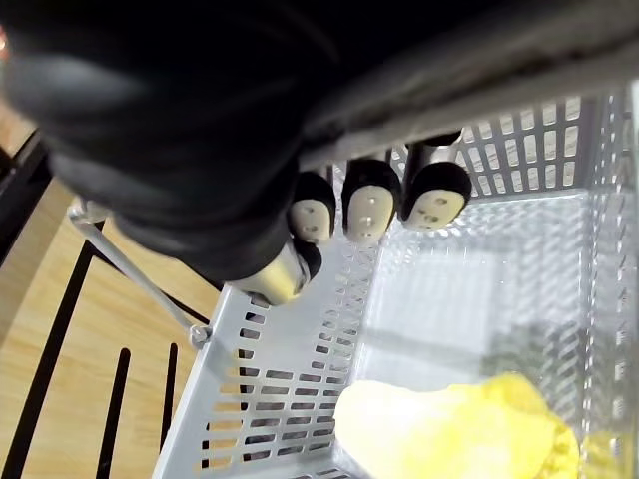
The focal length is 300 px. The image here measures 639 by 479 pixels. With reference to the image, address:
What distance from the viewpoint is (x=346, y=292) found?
1.100 ft

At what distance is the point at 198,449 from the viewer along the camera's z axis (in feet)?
0.67

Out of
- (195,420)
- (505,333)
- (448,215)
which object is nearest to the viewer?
(448,215)

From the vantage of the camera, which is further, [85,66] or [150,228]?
[150,228]

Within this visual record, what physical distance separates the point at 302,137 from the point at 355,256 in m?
0.28

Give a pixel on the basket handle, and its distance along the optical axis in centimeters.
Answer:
[559,61], 4.4 centimeters

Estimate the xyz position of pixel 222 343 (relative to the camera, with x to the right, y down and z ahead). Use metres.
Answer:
(-0.066, 0.068, 0.221)

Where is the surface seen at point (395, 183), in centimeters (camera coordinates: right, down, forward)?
(2.5, -2.0, 8.9)

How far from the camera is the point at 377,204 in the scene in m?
0.09

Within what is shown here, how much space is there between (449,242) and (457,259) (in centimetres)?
1.9

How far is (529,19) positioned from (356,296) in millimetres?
311

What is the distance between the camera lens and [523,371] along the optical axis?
0.25 m

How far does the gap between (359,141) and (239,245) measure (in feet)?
0.12

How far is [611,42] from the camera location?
0.04m

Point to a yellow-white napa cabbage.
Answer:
[454, 431]

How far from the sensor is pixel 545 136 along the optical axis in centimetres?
24.3

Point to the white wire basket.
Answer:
(251, 399)

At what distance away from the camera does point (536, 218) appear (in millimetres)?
298

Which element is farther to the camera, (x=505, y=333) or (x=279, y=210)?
(x=505, y=333)

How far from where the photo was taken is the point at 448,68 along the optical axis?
4.9 cm
